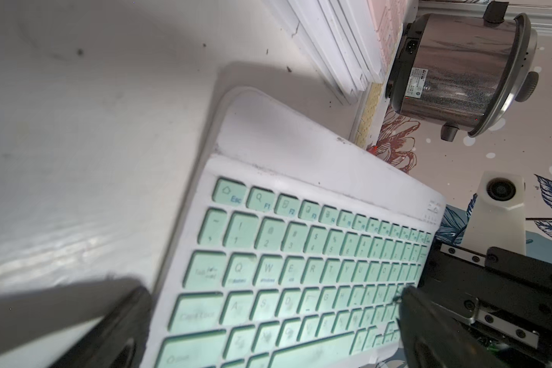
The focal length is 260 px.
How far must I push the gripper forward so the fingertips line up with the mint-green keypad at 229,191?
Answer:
23 millimeters.
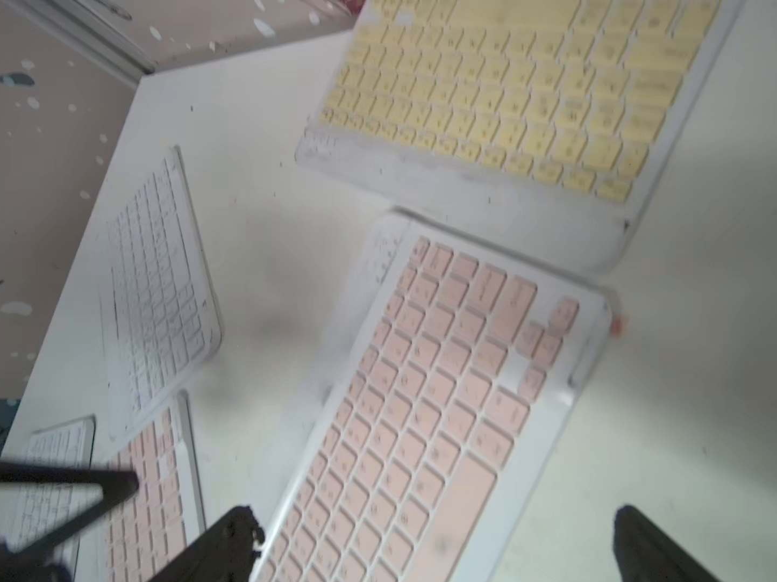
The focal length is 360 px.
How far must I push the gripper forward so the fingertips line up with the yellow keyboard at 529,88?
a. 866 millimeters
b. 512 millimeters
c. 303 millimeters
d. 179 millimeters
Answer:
d
